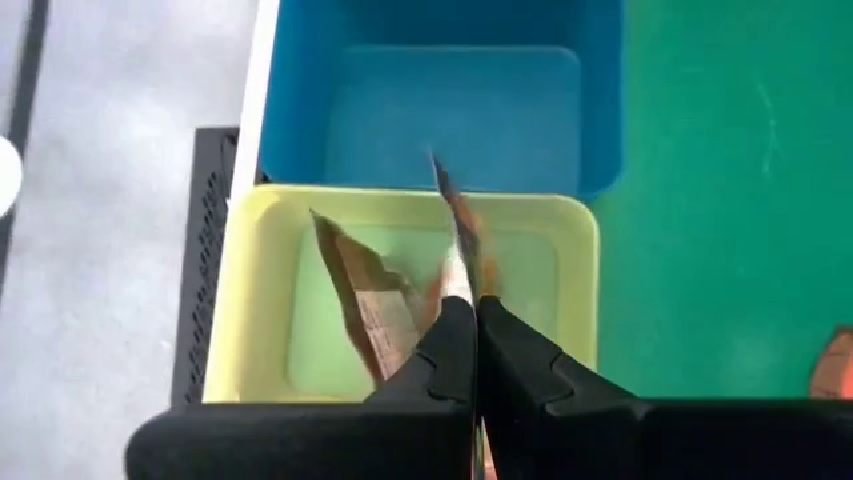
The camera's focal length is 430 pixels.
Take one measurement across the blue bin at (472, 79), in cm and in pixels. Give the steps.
True size ≈ 18.7 cm
Edge pixels: (268, 96), (622, 99)
Apparent size = sqrt((622 - 268)^2 + (99 - 96)^2) = 354 px
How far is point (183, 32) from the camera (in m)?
1.28
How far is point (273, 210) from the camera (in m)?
0.24
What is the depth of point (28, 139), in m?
1.30
